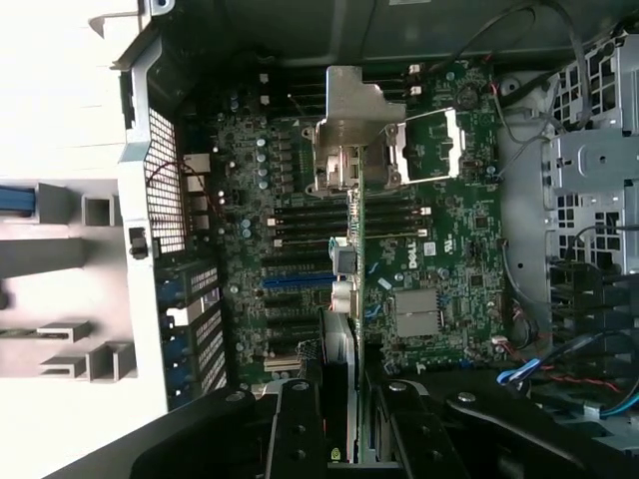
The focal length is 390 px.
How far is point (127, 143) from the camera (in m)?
0.25
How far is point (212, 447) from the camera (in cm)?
9.0
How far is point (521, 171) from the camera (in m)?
0.41
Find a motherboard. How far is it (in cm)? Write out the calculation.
Location: (424, 235)
Opposite edges: (208, 233), (499, 210)
Apparent size = √((499 - 208)² + (233 - 210)²) = 292 px
Physical size ≈ 29.0 cm
Depth = focal length × physical size / apparent size = 390 × 29.0 / 292 = 38.7 cm
